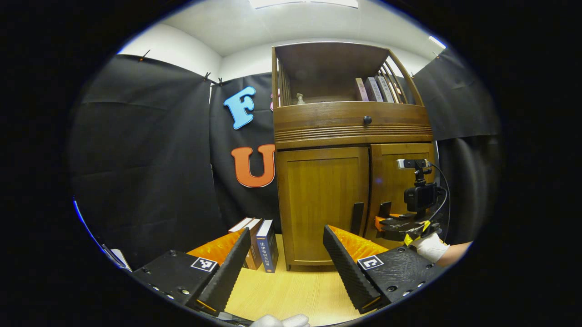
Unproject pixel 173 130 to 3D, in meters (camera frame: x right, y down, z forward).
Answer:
(-0.649, -0.224, 0.610)

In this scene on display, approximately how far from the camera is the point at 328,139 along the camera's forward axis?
371 millimetres

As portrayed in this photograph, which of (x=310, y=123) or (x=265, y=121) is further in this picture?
(x=265, y=121)

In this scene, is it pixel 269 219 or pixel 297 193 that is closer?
pixel 297 193

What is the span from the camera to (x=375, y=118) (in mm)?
338

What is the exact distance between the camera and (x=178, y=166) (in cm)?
64.1

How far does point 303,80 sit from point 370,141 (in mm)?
591

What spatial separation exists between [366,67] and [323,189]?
721 mm

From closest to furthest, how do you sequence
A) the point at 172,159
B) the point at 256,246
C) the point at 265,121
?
the point at 256,246
the point at 172,159
the point at 265,121

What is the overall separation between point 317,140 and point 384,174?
0.744ft

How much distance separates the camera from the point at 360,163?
1.197 ft

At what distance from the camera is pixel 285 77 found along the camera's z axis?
56.9 centimetres

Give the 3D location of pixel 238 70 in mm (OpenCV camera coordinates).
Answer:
(-471, -1012, 1023)

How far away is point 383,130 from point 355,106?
0.108 meters

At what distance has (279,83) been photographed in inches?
18.23

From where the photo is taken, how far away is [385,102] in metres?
0.326

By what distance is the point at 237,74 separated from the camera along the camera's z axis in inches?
38.10

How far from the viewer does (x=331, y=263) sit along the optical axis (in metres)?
0.418

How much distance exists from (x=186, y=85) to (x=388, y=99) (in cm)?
116.1

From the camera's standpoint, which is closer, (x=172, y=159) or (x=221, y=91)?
(x=172, y=159)

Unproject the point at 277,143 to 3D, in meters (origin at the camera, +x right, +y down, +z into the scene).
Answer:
(-0.031, -0.068, 0.397)

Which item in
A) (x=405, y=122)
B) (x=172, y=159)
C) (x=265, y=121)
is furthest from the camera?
(x=265, y=121)

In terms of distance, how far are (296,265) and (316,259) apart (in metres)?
0.151
